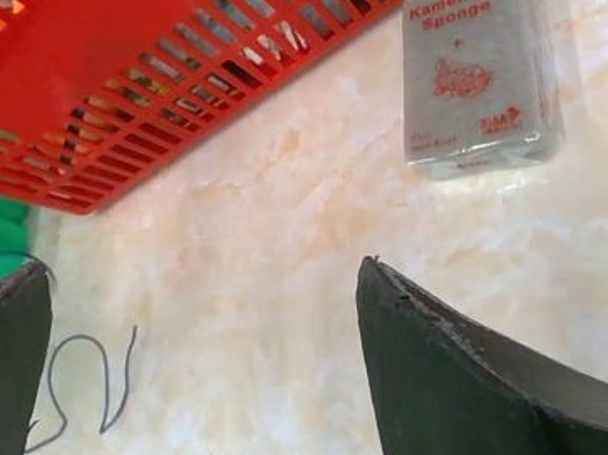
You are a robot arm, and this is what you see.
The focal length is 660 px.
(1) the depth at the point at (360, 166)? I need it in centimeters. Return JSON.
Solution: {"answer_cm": 41.2}
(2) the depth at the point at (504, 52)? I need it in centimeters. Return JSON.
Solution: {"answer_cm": 35.3}
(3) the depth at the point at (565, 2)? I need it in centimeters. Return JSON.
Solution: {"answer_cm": 37.4}
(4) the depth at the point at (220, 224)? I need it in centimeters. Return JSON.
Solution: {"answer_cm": 46.0}
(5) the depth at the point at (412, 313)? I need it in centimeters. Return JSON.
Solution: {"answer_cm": 11.5}
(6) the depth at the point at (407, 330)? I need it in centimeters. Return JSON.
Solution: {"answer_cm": 11.6}
